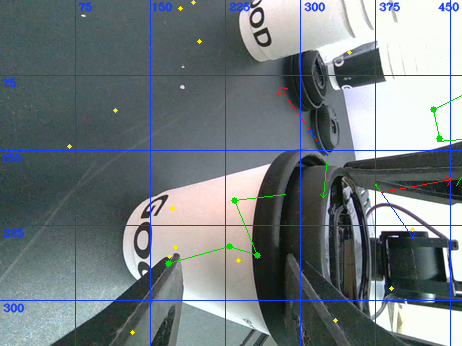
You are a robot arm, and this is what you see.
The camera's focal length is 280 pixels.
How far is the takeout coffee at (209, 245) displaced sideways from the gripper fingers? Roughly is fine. 1 cm left or so.
